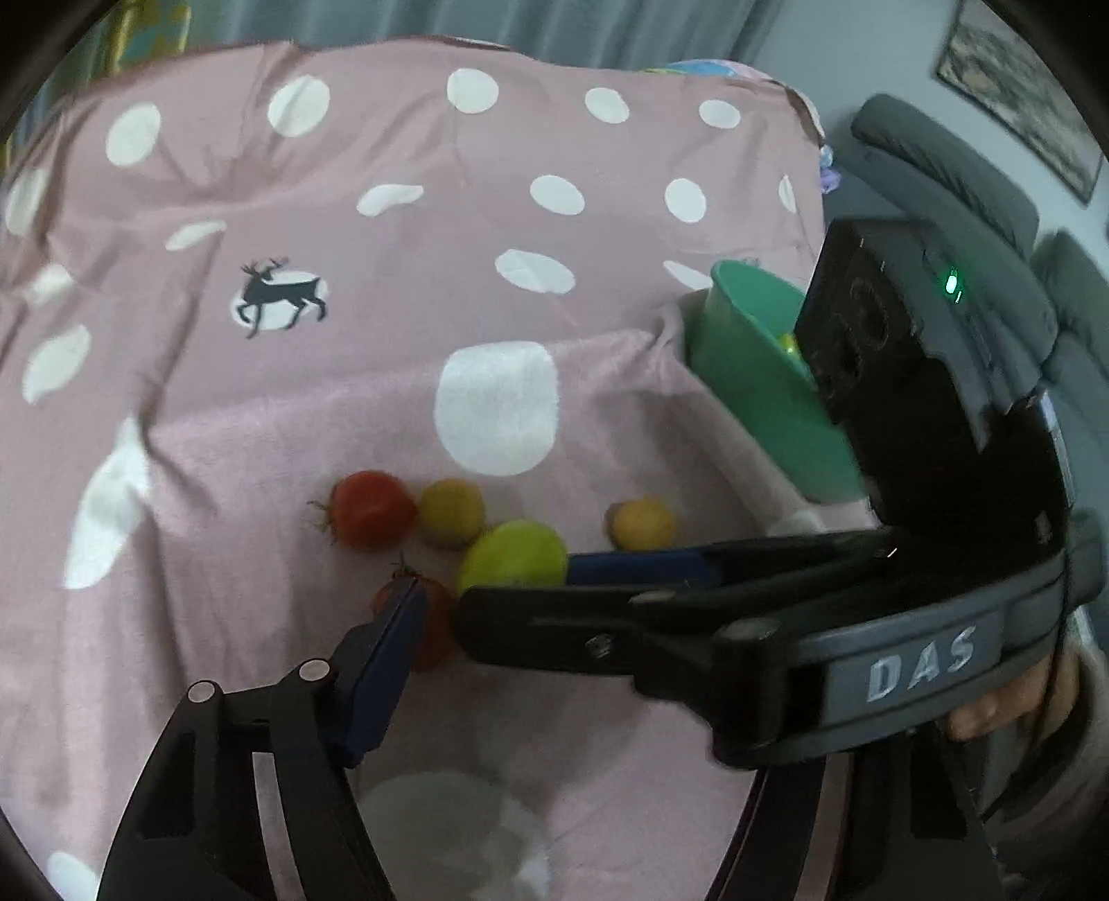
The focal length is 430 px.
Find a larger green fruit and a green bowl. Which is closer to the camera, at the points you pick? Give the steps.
Larger green fruit: at (521, 552), depth ≈ 13.8 cm
Green bowl: at (768, 389), depth ≈ 20.5 cm
Depths: 13.8 < 20.5
Closer: larger green fruit
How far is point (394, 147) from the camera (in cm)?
33.4
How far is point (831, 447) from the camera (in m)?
0.20
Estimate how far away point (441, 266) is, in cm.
28.5
